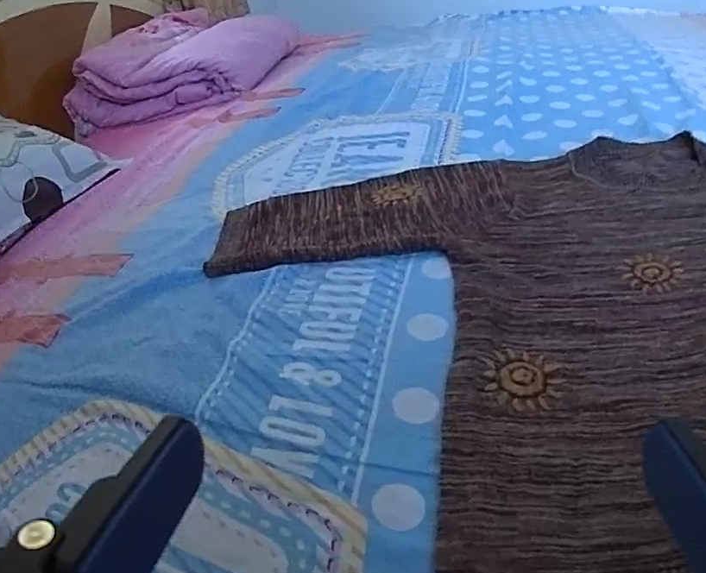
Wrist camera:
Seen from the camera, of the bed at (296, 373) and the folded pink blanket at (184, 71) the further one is the folded pink blanket.
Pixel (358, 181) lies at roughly sixty centimetres from the camera.
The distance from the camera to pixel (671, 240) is forty centimetres.
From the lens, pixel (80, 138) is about one hundred eighteen centimetres away.
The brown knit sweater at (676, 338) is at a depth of thirty-two centimetres.
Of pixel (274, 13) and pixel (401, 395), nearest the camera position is pixel (401, 395).
